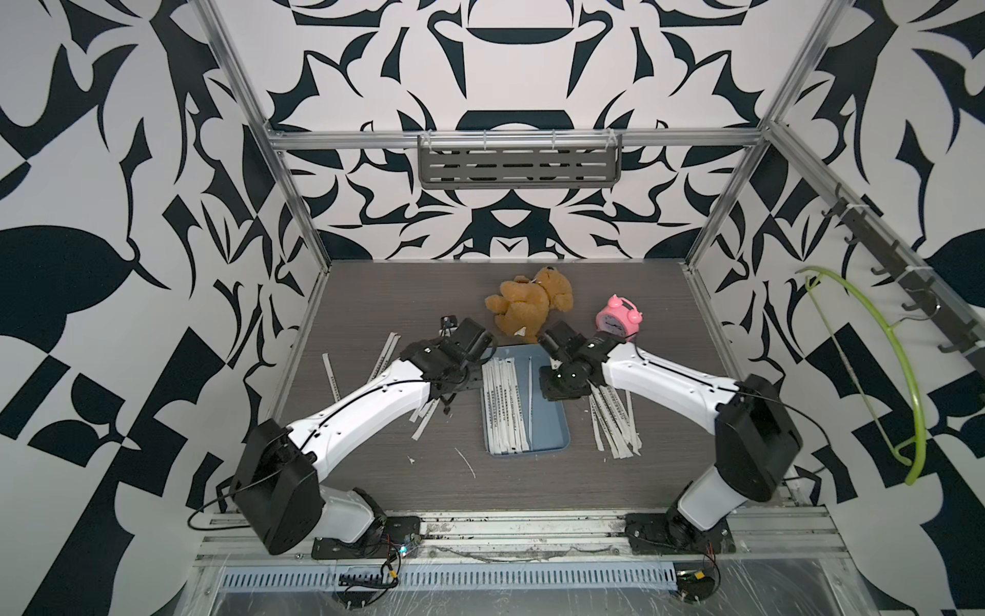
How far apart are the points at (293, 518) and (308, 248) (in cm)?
92.9
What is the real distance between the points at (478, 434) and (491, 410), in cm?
6.4
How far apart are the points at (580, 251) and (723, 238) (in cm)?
40.7
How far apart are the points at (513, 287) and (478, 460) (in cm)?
41.7
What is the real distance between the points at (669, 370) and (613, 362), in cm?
8.1
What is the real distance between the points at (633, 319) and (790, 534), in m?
0.522
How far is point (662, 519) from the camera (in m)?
0.770
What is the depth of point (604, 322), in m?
1.040
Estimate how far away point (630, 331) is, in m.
0.979
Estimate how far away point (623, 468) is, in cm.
84.7
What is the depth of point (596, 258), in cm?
126.8
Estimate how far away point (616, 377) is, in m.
0.596
